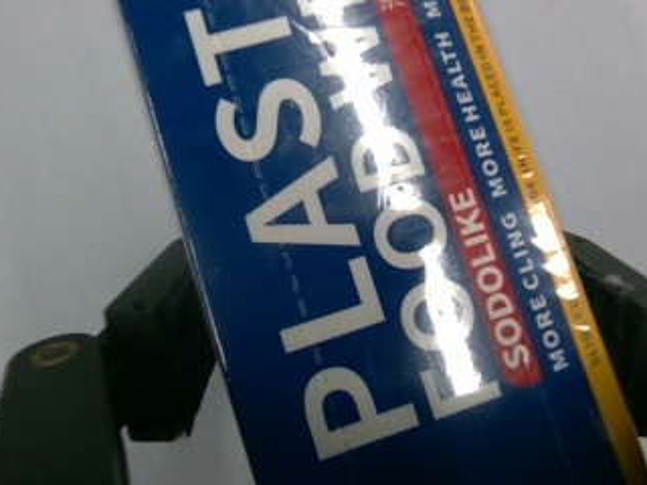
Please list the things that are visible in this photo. A printed box, the dark jaws of a gripper and a pale background surface are visible.
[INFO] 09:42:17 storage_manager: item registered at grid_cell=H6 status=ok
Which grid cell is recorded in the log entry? The recorded grid cell is H6.
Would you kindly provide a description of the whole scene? A glossy blue box with large white lettering, a red band and a yellow edge lies at an angle across the view. Dark gripper parts appear on either side of it, and the background is a plain, pale grey surface. Bright reflections of light obscure some of the printing.
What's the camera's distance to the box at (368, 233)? 2.2in
